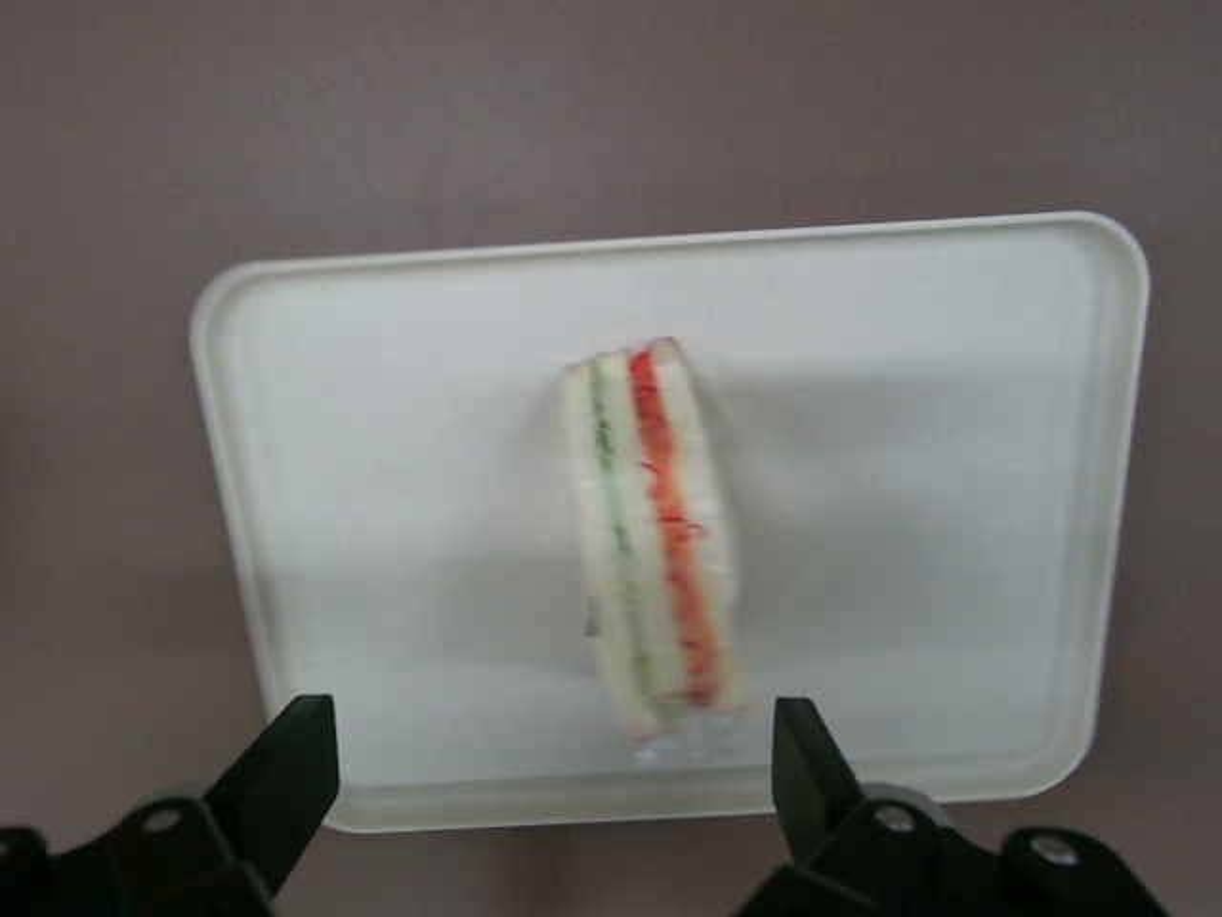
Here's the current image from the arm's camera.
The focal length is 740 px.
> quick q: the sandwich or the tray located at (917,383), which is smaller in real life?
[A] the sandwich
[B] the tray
[A]
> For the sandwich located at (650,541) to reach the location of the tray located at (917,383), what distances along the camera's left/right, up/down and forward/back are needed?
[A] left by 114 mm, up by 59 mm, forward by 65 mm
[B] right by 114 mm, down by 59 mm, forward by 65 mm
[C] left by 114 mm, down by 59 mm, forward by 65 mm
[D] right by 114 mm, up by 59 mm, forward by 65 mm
[D]
